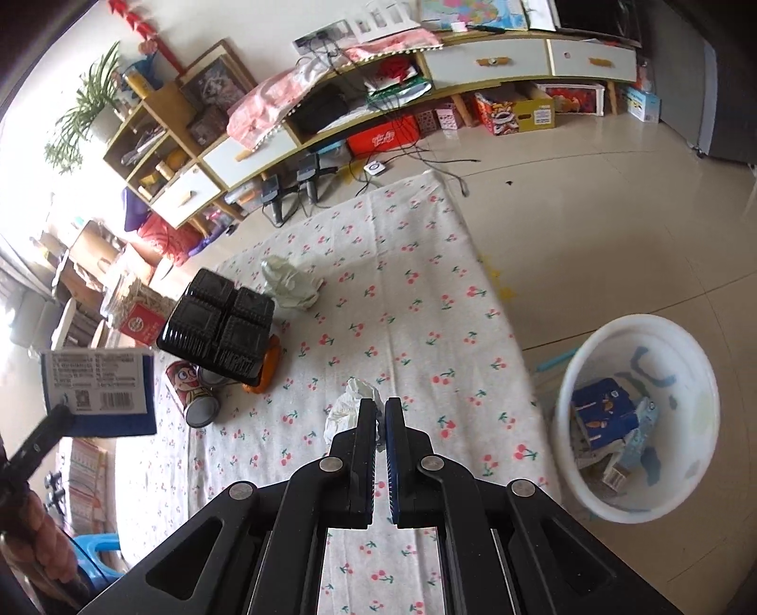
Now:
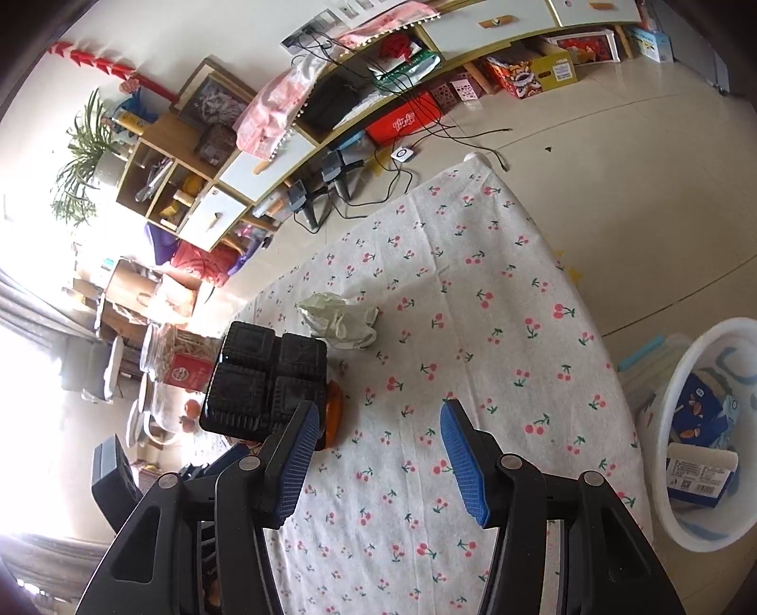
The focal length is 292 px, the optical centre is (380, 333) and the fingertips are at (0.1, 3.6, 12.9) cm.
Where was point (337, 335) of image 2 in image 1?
[286, 288]
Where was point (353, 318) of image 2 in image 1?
[302, 278]
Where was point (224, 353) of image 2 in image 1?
[190, 289]
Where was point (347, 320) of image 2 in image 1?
[297, 278]
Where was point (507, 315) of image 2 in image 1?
[428, 291]
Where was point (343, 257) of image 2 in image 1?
[302, 238]
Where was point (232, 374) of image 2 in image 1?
[194, 305]
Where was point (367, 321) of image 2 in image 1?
[313, 284]
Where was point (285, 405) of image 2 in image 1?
[233, 338]
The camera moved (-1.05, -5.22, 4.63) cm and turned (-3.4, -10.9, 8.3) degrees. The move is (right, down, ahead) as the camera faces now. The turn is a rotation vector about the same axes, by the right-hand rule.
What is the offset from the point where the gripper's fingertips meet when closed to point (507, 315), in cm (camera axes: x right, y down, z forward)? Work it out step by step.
Match in image 1: (428, 291)
Lens distortion: small
Without the rotation = (428, 291) rotated by (3.4, 10.9, -8.3) degrees = (480, 259)
Parallax in y = 259 − 315 = -56 px
Pixels from centre = 259 − 333 = -74 px
Depth = (focal length × move down − pixels from centre × move ahead) / parallax = (292 × (-5.22) − (-74) × 4.63) / (-56) = (-1524.24 − (-342.62)) / (-56) = -1181.62 / (-56) = 21.1 cm
Right of the camera ≈ 9.8 cm
Down from the camera ≈ -1.4 cm
From the fingertips = (right, down, depth) − fingertips = (9.8, -1.4, 21.1) − (0.1, 3.6, 12.9) = (9.7, -5.0, 8.2) cm
Between the fingers? no
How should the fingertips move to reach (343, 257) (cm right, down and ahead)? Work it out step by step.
Match in image 1: (302, 238)
Lens distortion: too large to triangulate
Depth by eye ≈ 35.0 cm
Right of the camera ≈ -4.6 cm
Down from the camera ≈ -9.3 cm
From the fingertips = (right, down, depth) − fingertips = (-4.6, -9.3, 35.0) − (0.1, 3.6, 12.9) = (-4.7, -12.9, 22.1) cm
Between the fingers? no
